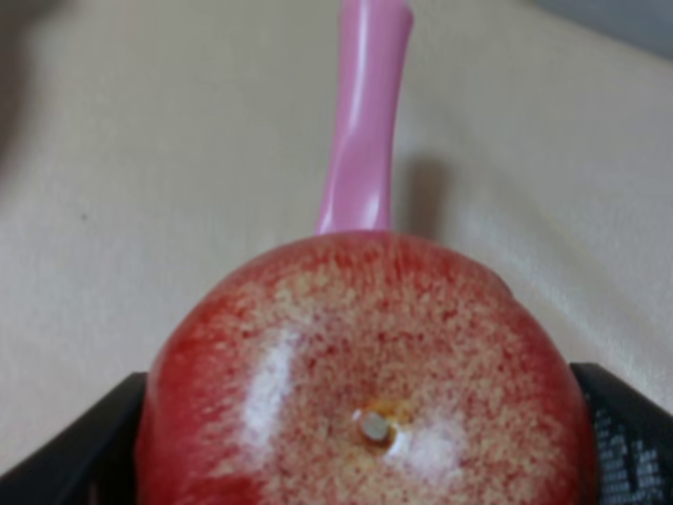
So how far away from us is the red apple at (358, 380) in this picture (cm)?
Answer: 8.2 cm.
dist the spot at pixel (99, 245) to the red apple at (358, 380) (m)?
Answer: 0.156 m.
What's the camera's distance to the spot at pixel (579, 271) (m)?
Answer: 0.220 m.
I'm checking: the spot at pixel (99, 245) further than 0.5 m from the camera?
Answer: Nope.
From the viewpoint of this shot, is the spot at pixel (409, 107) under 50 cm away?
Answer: Yep.
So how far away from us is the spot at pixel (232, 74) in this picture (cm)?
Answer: 24.4 cm.
